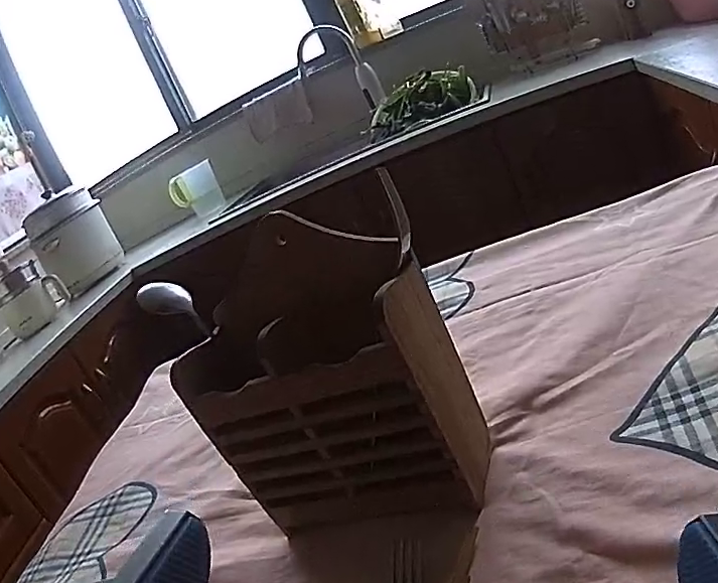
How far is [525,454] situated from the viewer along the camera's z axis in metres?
0.35

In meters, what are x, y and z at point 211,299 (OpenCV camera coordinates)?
(-0.407, 0.018, 1.686)

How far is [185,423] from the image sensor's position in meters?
0.63

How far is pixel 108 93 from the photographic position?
2299mm

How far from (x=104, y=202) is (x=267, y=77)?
0.80 meters

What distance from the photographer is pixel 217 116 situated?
2235 millimetres

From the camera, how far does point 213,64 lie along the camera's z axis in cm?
219.5

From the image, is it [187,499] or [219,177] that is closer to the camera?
[187,499]

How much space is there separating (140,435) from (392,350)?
0.47 meters

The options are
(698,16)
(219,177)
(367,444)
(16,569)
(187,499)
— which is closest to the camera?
(367,444)

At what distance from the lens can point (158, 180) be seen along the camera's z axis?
7.224 feet

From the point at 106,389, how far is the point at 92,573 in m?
1.12

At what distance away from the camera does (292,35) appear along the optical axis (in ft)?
6.88

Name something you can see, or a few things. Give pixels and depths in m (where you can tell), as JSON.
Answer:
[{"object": "spoon", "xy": [169, 302]}, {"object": "holder", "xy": [335, 398], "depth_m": 0.328}]

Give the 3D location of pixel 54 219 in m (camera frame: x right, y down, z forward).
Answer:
(-0.940, -0.235, 1.741)

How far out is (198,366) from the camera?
0.37 meters

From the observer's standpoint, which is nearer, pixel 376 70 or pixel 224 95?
pixel 376 70

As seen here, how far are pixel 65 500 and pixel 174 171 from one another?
1.29 metres
